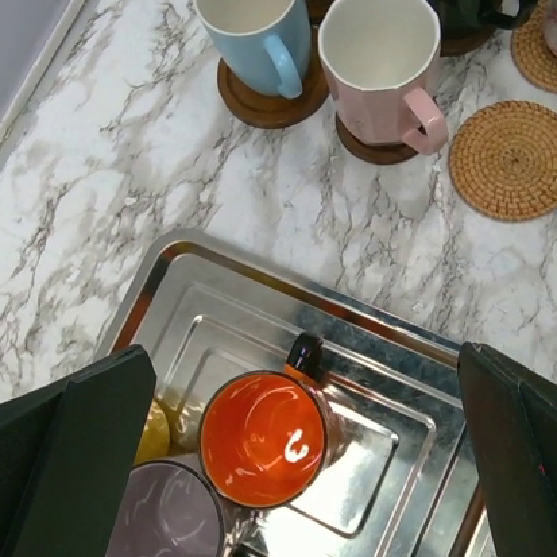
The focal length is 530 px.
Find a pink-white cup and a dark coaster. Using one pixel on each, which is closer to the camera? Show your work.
Pink-white cup: pixel (380, 37), depth ≈ 38.4 cm
Dark coaster: pixel (393, 154), depth ≈ 45.6 cm
Compare the depths: 38.4 < 45.6
Closer: pink-white cup
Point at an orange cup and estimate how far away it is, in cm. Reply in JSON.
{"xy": [269, 432], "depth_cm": 39.7}
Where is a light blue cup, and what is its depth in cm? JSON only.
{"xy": [248, 0], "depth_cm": 42.8}
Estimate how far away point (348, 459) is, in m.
0.419
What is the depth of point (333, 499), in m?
0.414
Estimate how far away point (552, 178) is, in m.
0.434
